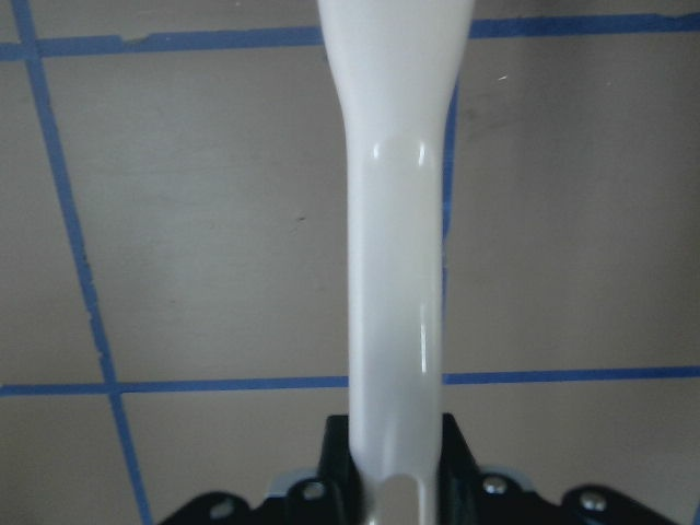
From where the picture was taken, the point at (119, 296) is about 35.7 cm away.
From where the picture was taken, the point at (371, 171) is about 12.6 cm away.
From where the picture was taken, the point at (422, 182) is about 12.6 cm away.
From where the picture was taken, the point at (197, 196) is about 32.8 cm away.
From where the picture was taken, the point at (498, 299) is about 35.8 cm away.
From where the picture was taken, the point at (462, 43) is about 13.0 cm away.
